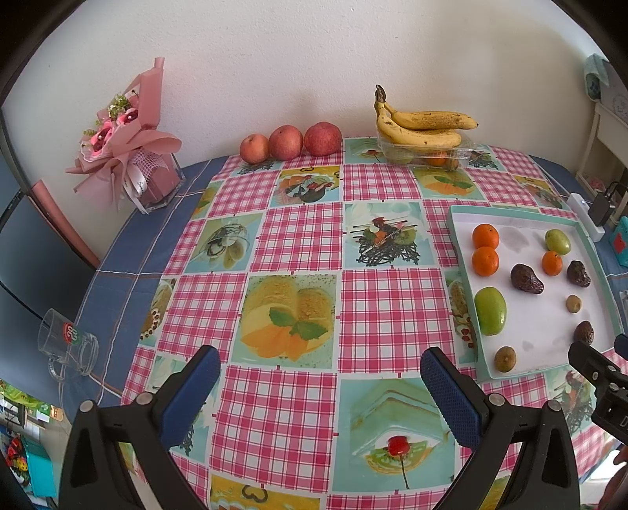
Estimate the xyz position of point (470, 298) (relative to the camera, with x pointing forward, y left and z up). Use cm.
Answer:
(20.3, -15.0, -2.2)

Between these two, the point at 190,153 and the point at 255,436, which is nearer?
the point at 255,436

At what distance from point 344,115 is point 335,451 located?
1.821 feet

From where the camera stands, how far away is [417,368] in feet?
0.649

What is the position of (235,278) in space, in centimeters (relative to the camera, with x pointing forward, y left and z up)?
(29.1, 10.3, -0.3)

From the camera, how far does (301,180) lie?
1.239ft

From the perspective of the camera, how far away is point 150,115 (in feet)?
0.979

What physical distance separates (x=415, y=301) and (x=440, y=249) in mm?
80

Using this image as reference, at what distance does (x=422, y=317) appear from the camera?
224 mm

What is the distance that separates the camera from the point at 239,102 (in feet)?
1.342

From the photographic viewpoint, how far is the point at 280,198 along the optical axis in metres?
0.360

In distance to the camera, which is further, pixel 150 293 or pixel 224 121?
pixel 224 121

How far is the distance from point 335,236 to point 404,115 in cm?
25.6

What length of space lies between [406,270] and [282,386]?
18.0 cm

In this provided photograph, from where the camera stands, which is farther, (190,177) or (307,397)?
(190,177)

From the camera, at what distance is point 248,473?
15.8cm

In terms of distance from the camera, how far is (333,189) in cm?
35.2

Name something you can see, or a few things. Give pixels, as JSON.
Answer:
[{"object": "clear vase", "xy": [171, 193]}, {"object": "glass mug", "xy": [67, 345]}]
